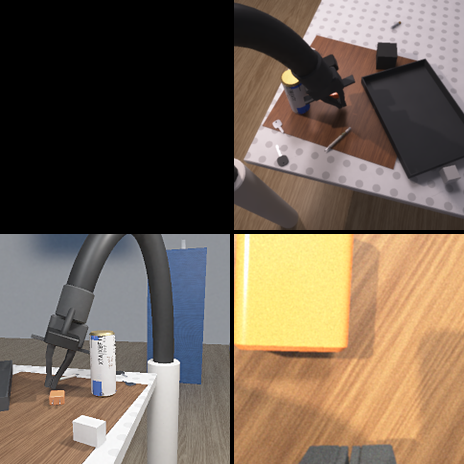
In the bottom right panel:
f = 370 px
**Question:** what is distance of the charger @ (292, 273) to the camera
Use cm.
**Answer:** 9.2 cm.

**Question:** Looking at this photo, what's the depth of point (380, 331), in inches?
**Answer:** 4.7 in.

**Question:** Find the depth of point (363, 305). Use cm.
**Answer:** 11.7 cm.

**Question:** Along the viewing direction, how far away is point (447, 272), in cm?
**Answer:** 12.3 cm.

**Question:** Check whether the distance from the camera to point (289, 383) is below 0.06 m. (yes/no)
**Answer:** No.

